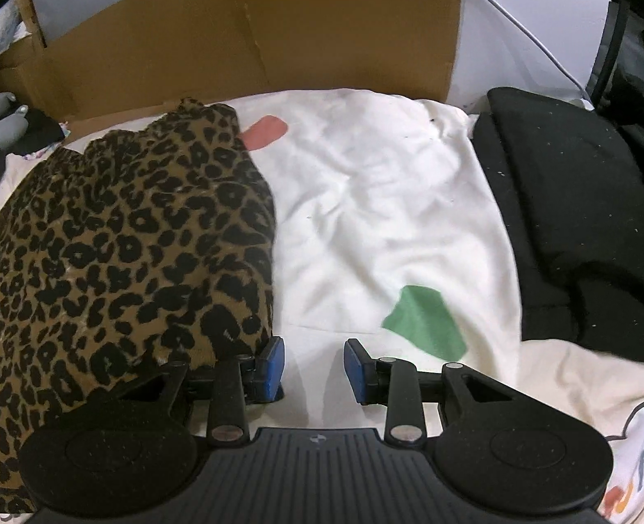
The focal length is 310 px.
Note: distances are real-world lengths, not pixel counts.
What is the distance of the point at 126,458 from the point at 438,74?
1.310ft

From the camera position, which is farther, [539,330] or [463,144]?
[463,144]

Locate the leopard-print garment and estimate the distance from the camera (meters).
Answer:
[130,249], 0.201 meters

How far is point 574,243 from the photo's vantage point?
0.152 meters

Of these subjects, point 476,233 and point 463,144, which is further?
point 463,144

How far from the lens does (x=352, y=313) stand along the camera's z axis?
0.177m

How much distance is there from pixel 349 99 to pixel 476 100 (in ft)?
0.544

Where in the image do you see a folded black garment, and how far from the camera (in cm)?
[569,208], 16.7 cm

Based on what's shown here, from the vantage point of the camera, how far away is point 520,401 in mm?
60

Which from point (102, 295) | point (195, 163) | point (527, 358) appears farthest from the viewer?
point (195, 163)

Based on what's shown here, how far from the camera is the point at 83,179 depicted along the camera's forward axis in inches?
9.55

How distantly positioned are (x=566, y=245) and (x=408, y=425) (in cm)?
17.7

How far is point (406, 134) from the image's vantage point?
26.4 cm

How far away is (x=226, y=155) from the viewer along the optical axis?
0.258 m

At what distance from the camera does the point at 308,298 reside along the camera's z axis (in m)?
0.185

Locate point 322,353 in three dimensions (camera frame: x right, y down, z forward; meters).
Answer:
(0.000, 0.051, 0.165)

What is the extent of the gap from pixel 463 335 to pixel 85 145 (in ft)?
1.801

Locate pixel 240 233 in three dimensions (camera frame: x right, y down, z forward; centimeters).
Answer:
(-5.4, -1.9, 19.9)

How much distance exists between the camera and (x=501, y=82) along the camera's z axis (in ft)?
0.911
